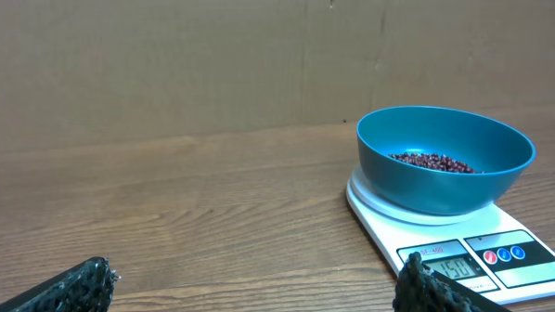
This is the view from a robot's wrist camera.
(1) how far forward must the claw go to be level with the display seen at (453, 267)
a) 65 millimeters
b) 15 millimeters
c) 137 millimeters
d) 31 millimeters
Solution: c
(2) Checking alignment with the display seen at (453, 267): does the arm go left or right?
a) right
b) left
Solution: a
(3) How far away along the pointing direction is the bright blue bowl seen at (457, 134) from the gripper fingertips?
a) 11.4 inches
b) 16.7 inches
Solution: a
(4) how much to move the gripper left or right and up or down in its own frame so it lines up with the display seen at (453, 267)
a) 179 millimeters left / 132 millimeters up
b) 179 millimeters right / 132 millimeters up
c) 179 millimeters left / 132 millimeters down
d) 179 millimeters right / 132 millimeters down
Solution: d
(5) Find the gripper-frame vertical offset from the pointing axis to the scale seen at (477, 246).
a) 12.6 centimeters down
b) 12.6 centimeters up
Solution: a
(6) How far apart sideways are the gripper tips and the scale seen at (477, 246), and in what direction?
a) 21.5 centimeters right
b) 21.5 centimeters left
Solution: a
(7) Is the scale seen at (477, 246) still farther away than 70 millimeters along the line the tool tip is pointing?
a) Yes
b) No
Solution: a
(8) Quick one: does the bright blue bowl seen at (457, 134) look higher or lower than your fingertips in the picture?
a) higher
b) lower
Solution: a
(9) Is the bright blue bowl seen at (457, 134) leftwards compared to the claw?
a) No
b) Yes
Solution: a
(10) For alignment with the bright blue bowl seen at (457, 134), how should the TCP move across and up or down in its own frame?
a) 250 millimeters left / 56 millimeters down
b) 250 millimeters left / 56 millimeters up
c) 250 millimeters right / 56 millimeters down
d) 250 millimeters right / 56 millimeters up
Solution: c
